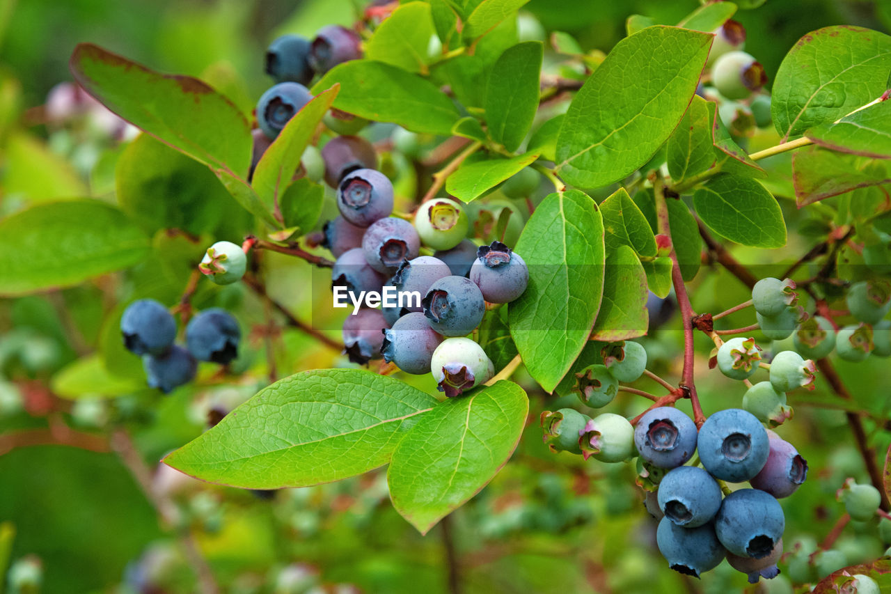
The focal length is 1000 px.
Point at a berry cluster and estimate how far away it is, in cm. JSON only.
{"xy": [168, 355], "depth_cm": 28.5}
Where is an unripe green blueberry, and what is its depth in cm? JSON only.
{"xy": [608, 438], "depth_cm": 20.5}
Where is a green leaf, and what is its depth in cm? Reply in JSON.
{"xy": [305, 431], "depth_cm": 20.7}
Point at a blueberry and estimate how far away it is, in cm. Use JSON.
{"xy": [732, 445], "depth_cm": 19.4}
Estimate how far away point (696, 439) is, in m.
0.20
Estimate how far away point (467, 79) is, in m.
0.26
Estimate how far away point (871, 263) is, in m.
0.24
